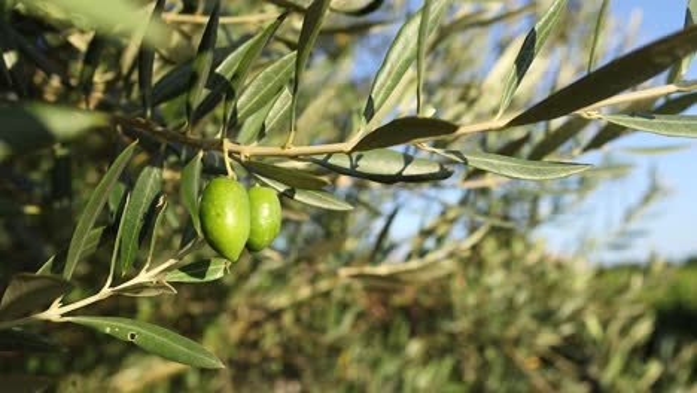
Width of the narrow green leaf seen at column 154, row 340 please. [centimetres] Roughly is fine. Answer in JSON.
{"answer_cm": 1}
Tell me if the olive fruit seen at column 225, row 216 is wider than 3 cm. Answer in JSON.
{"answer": false}
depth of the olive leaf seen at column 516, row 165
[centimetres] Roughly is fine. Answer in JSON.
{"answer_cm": 37}
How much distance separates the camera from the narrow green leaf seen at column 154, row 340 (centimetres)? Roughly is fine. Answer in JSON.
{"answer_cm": 37}
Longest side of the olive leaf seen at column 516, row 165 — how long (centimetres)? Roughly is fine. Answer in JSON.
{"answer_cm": 5}
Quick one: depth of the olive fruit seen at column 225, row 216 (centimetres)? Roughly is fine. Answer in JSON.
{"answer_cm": 34}
